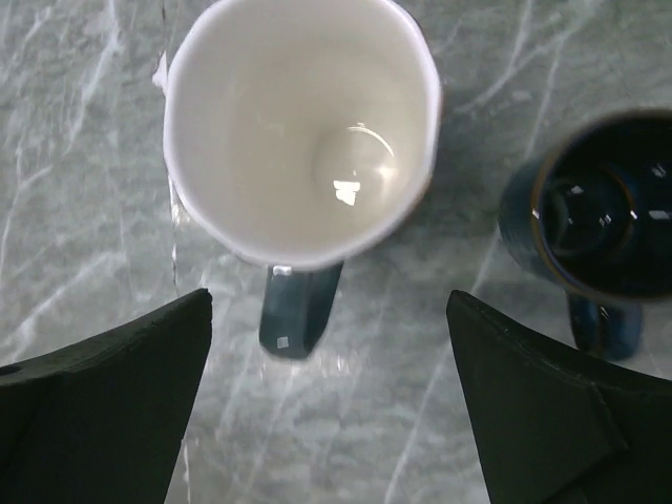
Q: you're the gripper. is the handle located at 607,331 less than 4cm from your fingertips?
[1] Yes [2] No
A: 2
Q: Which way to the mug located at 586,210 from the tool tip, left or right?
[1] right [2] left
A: 1
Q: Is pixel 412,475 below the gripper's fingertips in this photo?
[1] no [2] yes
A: 2
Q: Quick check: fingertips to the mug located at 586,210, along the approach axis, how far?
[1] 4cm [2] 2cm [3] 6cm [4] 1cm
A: 3
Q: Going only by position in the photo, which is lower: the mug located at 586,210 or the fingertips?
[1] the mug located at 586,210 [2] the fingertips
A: 2
